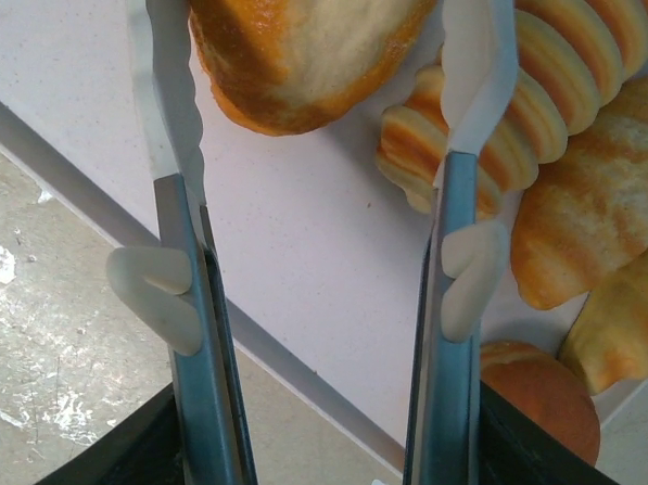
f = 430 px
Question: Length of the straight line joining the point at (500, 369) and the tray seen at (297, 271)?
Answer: 11.0 centimeters

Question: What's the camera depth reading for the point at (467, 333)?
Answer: 7.3 centimeters

